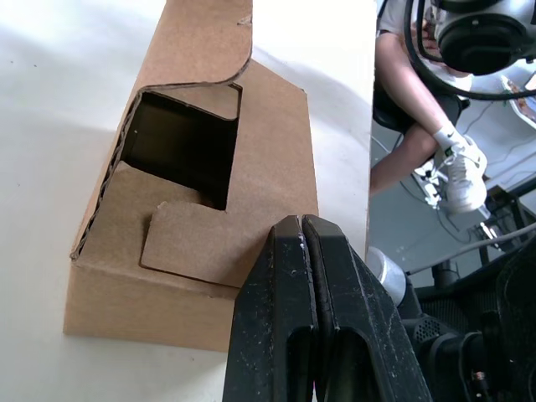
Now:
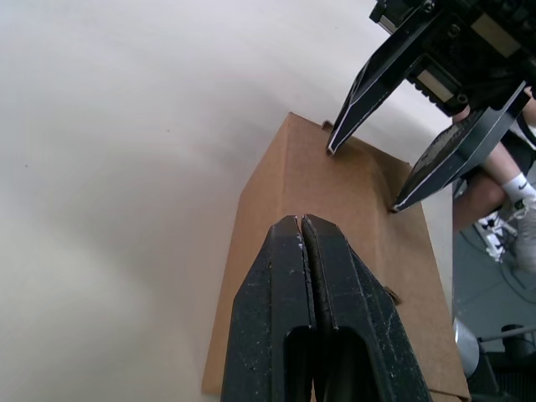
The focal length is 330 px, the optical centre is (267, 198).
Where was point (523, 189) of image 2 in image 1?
[452, 137]
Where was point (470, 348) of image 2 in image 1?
[397, 281]
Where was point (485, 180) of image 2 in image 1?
[418, 131]
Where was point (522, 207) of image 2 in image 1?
[451, 154]
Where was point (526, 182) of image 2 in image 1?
[454, 130]
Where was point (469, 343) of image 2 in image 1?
[396, 277]
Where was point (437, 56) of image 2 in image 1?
out of view
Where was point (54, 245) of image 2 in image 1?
out of view
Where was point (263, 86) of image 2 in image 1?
hidden
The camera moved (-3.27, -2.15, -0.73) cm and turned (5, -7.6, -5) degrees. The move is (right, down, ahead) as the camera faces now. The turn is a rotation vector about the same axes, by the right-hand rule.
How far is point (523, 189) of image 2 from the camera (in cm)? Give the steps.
Match in image 1: (452, 137)
Lens distortion: too large to triangulate
Estimated depth ≈ 93.7 cm
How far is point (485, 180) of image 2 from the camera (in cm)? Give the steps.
Match in image 1: (418, 131)
Lens distortion: small
With the camera's turn undone = (418, 131) rotated by (-5, 7.6, 5) degrees = (477, 173)
Disparity in x = 477 - 485 = -8 px, too small to triangulate
Estimated depth ≈ 96.6 cm
